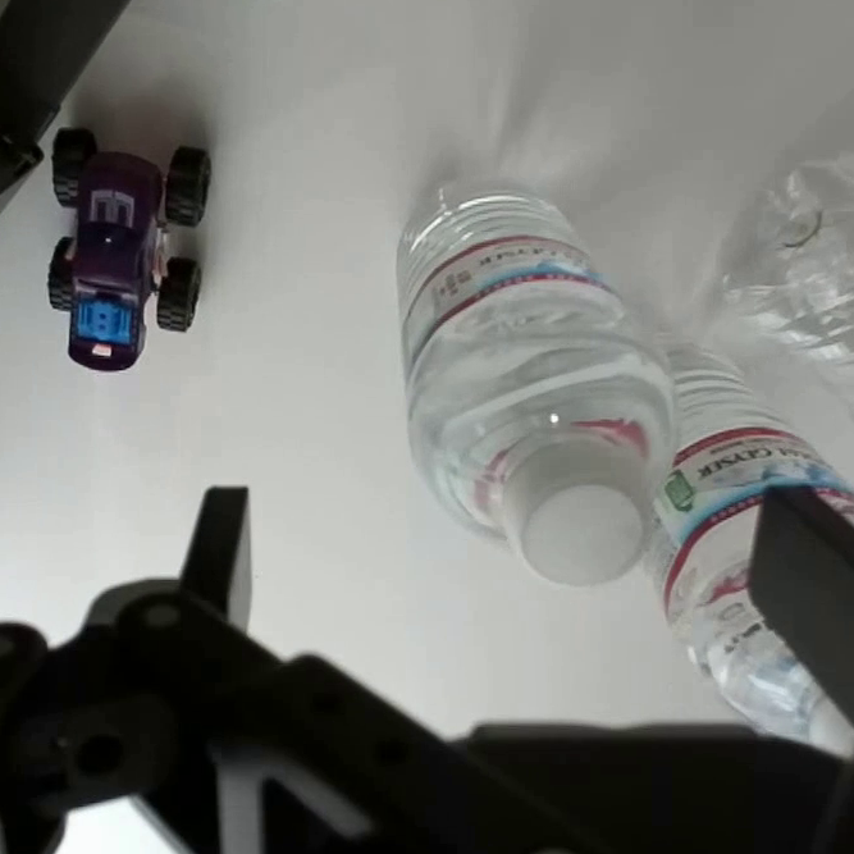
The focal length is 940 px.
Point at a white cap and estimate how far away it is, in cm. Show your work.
Location: (576, 506)
Edge pixels: (572, 439), (579, 583)
Apparent size = √((579 − 572)² + (583 − 439)²) = 144 px
Actual size ≈ 3.1 cm
Depth = focal length × actual size ÷ apparent size = 940 × 3.1 ÷ 144 = 20.2 cm
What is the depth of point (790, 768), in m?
0.091
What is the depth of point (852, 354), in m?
0.319
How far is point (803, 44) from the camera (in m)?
0.334
